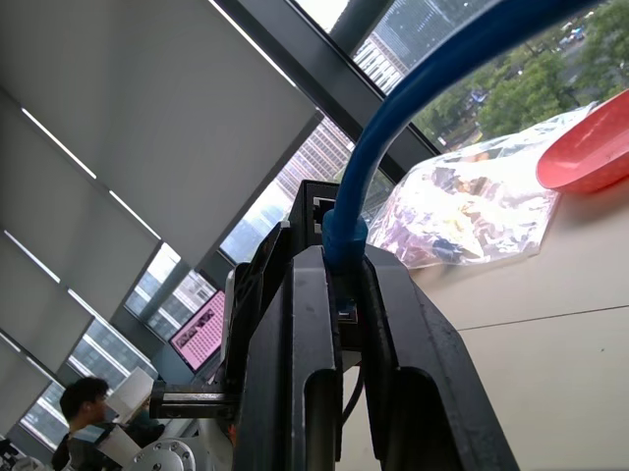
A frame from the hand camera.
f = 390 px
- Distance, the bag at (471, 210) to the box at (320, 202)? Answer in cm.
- 42.8 cm.
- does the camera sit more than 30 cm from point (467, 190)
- Yes.
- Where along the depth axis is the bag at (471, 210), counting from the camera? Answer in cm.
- 51.0 cm.
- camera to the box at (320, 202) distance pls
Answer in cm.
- 13.7 cm.
